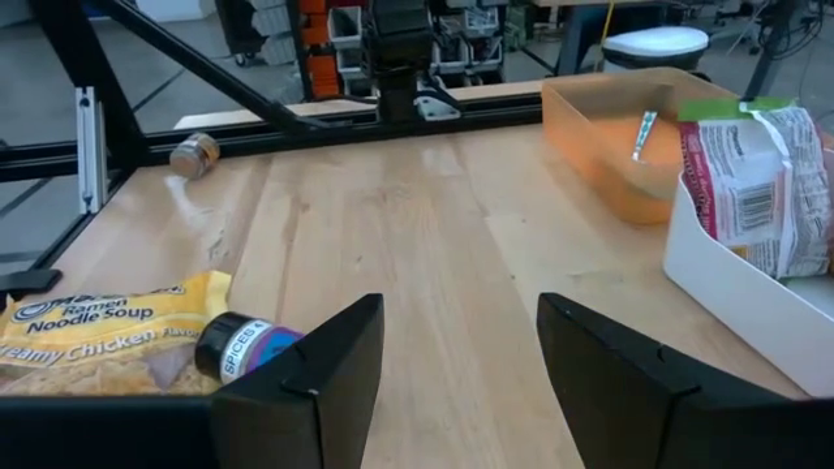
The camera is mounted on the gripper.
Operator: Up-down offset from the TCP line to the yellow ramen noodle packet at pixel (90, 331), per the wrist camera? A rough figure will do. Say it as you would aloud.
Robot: Down four inches
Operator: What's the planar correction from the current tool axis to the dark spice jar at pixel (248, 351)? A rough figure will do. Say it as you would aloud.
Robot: Left four inches; down four inches
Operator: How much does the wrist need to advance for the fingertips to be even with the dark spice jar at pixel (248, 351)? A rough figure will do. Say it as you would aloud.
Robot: Four inches
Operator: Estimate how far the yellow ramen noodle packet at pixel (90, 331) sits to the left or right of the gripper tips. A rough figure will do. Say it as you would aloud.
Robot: Left nine inches
